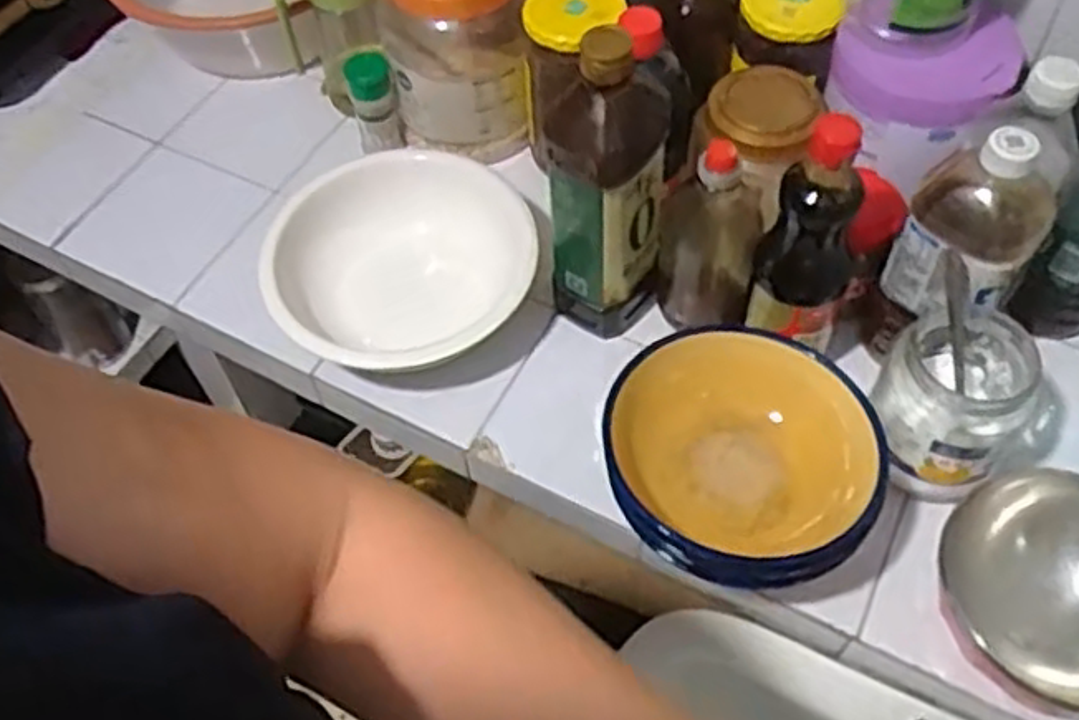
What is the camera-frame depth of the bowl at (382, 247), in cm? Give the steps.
Edge pixels: (259, 261), (539, 261)
True size parallel to the image plane ≈ 23.2 cm
Size in the image = 539 - 259 = 280 px
Focal length ≈ 970 px
Distance = focal length * true size / size in the image = 970 * 23.2 / 280 = 80.4 cm
